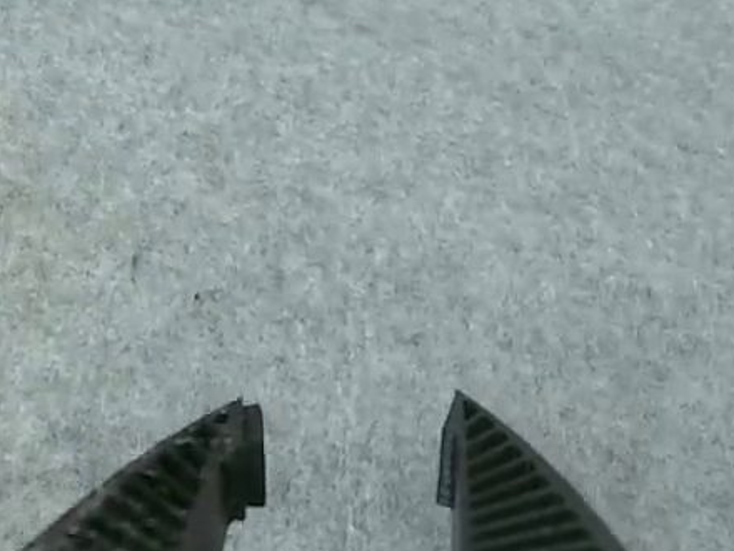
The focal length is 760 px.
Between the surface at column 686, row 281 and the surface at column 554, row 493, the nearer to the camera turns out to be the surface at column 554, row 493.
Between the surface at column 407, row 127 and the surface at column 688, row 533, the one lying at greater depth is the surface at column 407, row 127.
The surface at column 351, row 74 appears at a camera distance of 37.9 cm.
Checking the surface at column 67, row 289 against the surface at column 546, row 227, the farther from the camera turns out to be the surface at column 546, row 227.
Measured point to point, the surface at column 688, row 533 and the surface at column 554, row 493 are 24.9 cm apart.
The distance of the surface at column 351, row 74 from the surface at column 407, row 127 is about 3.9 cm.
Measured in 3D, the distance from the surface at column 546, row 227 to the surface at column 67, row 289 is 22.1 cm.
